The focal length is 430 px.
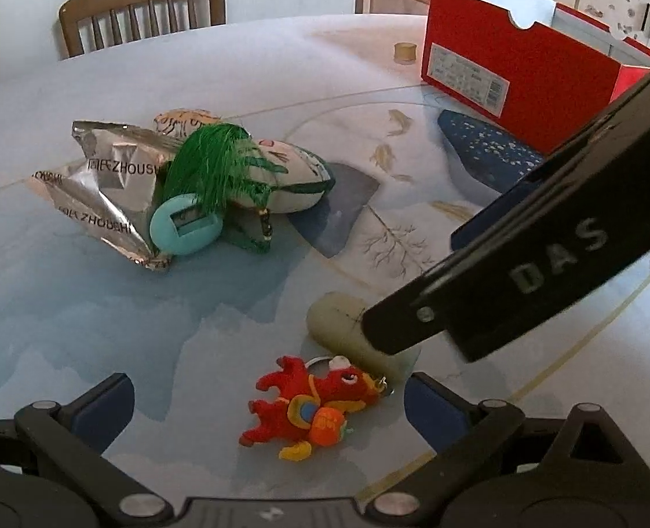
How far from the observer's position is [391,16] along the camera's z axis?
65.4 cm

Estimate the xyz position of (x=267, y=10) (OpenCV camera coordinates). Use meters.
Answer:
(-0.160, -0.820, 1.219)

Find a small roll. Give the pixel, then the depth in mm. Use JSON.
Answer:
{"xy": [404, 52], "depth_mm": 481}

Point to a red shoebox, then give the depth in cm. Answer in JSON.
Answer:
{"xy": [517, 61], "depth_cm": 33.1}

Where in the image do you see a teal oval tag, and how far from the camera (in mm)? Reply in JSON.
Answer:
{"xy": [185, 223], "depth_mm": 215}

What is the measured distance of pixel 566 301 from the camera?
85 mm

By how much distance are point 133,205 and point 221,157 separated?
0.055 m

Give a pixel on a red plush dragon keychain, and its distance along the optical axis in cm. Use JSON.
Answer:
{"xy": [310, 409], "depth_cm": 15.8}

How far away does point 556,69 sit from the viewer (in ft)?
0.988

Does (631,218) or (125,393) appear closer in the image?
(631,218)

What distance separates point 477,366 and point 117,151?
223mm

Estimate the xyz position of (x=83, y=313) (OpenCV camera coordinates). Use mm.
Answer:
(-123, 25, 197)

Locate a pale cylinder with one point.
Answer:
(350, 331)

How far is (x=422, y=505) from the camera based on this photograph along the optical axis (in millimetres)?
59

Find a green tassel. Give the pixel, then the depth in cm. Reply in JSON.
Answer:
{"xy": [210, 166], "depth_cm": 22.5}

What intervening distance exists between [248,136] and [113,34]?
1033 mm

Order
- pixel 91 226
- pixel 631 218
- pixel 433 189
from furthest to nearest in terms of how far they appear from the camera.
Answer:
pixel 433 189 > pixel 91 226 > pixel 631 218

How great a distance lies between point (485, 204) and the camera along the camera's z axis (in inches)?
11.22

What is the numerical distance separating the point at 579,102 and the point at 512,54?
7.6 centimetres

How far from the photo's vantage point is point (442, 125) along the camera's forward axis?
36.5 cm

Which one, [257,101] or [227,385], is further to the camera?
[257,101]

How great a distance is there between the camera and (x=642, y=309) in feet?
0.750

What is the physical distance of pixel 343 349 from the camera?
0.184 meters
